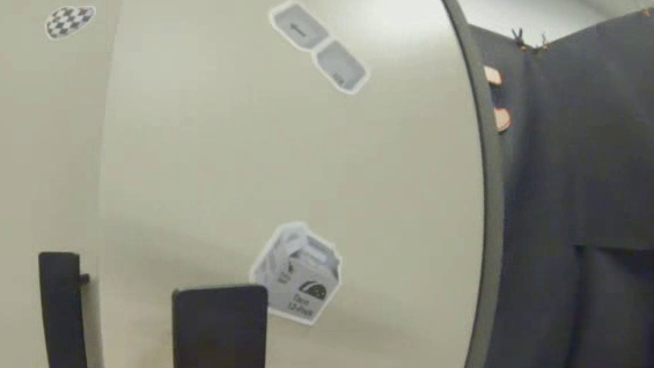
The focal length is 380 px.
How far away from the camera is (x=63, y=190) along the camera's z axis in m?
0.217

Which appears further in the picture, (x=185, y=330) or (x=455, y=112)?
(x=455, y=112)

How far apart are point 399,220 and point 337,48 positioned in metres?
0.115

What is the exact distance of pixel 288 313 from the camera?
0.169 m

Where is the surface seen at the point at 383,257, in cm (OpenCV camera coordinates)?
(3.3, 4.5, 20.6)

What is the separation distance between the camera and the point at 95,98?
9.25 inches

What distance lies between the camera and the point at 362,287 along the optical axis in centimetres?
19.7

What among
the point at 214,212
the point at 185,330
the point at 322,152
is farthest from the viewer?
the point at 322,152

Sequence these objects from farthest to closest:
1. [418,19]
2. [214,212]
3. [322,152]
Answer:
[418,19] → [322,152] → [214,212]

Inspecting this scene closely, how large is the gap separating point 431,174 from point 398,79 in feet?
0.226

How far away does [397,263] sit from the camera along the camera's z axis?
0.696 ft

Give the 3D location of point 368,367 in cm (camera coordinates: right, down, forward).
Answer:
(3.1, 12.1, 19.9)

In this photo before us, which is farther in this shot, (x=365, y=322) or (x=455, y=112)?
(x=455, y=112)

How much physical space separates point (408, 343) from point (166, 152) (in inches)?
7.51

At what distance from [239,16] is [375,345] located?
0.706ft

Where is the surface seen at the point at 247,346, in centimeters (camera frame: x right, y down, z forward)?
(-2.3, 5.7, 10.2)

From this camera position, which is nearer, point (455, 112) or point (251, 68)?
point (251, 68)

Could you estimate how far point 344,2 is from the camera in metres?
0.212

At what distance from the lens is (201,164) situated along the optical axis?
14.4 centimetres

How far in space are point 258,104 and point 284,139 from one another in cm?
2.1

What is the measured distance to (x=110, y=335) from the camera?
0.113 meters

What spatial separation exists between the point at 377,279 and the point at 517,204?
2.827 feet

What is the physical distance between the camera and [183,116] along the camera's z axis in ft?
0.466
